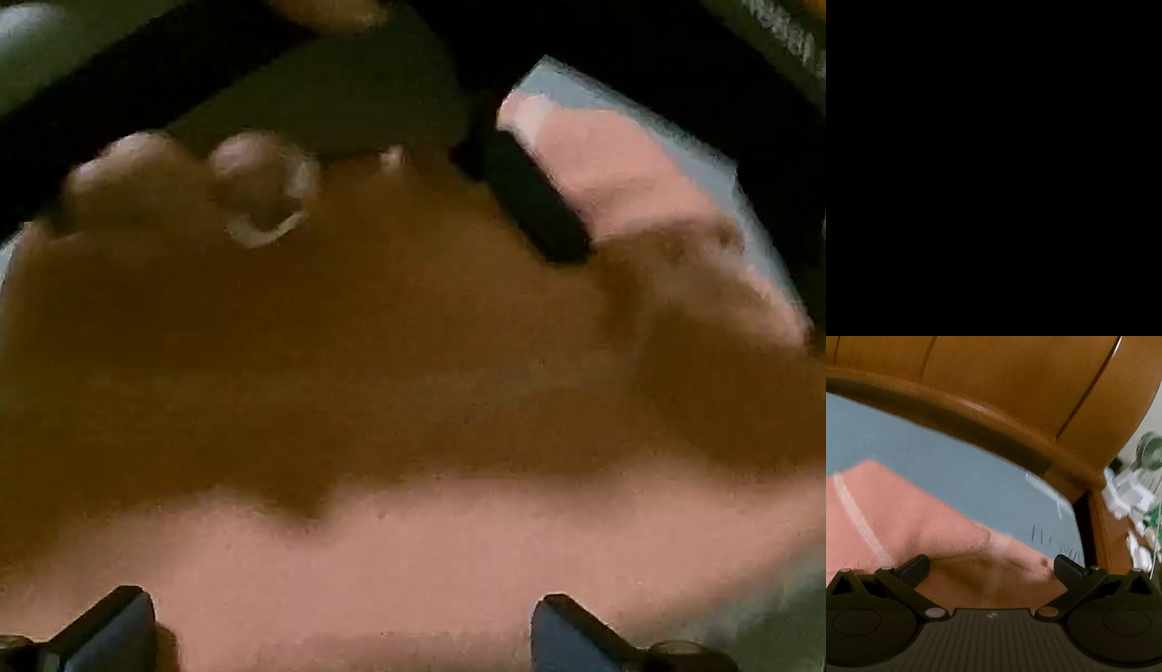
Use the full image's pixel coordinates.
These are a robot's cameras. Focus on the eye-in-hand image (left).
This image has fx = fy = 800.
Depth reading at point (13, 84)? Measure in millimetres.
Roughly 107 mm.
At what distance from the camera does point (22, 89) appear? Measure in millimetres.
Close to 107 mm.
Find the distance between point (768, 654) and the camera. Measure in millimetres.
I'd say 170 mm.
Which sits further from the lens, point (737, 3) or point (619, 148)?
That's point (619, 148).
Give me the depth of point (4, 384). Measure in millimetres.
171 mm or so.
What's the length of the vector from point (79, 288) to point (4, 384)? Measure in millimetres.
31 mm or so.
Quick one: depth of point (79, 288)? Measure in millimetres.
That's 188 mm.
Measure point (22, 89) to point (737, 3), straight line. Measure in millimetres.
107 mm
